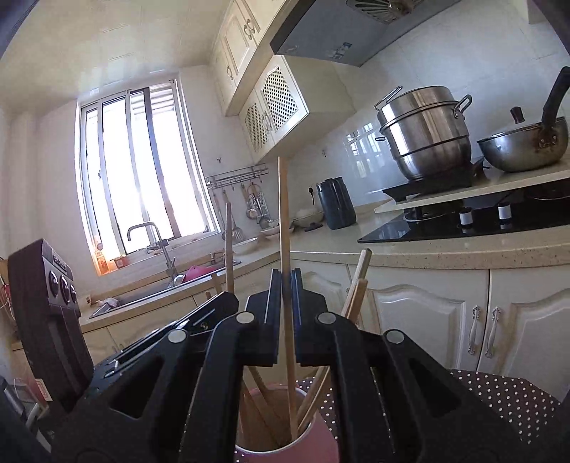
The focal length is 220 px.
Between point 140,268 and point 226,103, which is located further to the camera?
point 226,103

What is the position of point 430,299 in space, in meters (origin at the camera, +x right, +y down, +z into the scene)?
(0.313, 0.173, 0.378)

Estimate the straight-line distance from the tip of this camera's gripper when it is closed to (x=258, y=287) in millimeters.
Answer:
806

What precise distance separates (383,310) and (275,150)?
1081 millimetres

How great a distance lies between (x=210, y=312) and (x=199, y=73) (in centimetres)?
189.6

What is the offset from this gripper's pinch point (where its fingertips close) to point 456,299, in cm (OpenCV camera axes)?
(33.8, 12.2, 19.1)

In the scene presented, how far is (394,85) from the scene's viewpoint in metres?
0.771

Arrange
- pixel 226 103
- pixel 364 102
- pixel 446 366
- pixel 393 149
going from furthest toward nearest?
pixel 226 103
pixel 364 102
pixel 393 149
pixel 446 366

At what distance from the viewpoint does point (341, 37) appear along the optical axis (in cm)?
61.6

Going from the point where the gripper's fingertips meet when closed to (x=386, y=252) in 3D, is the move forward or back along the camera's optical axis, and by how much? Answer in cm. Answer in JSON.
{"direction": "forward", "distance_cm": 33.4}

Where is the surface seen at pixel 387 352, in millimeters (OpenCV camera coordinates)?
(32, 42, 55)

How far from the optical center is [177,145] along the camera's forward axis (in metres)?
1.410

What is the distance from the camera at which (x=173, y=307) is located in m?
0.720

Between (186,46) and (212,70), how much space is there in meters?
0.324

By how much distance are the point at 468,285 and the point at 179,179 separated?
1606 mm

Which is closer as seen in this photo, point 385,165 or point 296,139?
point 385,165

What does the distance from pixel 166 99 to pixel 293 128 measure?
1.183 m

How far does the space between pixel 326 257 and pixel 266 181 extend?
99.7cm

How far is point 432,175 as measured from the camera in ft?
1.611

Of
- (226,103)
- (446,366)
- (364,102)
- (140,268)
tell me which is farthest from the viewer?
(226,103)

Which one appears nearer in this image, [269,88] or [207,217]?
[269,88]

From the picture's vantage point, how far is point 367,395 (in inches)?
1.51

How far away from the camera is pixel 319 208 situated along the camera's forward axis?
1.503 m

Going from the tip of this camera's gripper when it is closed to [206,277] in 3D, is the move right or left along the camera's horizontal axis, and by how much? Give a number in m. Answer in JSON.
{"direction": "left", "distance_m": 0.332}

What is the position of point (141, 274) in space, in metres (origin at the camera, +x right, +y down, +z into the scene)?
(-0.896, 0.335, 1.119)

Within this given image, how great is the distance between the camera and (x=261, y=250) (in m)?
1.104

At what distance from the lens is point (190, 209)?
141.9cm
